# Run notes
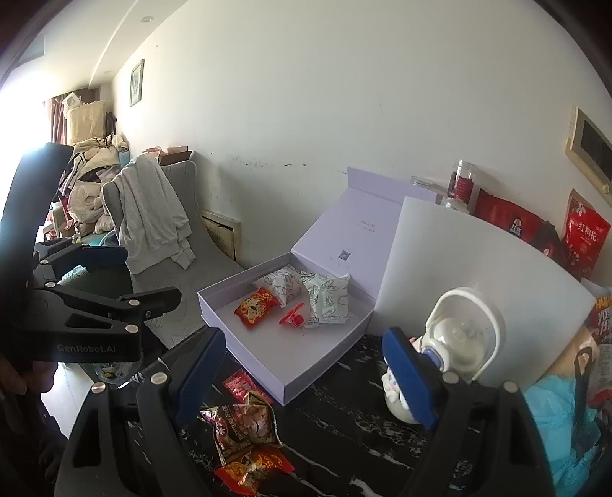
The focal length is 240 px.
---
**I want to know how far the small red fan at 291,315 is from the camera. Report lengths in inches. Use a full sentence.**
The estimated depth of the small red fan at 291,315 from the camera is 15.2 in.

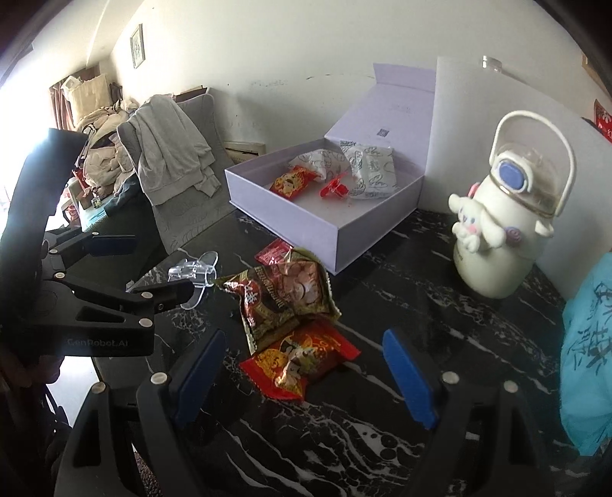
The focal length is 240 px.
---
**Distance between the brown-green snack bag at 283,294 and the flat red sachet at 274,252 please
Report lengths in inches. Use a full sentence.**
The real-world distance between the brown-green snack bag at 283,294 and the flat red sachet at 274,252 is approximately 3.5 in.

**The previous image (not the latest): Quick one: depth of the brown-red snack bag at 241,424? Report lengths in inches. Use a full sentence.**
From the lens, the brown-red snack bag at 241,424 is about 8.6 in away.

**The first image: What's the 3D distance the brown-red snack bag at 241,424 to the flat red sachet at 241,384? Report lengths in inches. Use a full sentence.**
As the crow flies, the brown-red snack bag at 241,424 to the flat red sachet at 241,384 is 3.0 in.

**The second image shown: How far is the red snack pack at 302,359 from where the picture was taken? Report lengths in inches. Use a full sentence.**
Measured from the camera, the red snack pack at 302,359 is 6.1 in away.

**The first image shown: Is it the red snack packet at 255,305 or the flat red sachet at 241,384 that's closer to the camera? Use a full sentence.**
Out of the red snack packet at 255,305 and the flat red sachet at 241,384, closest to the camera is the flat red sachet.

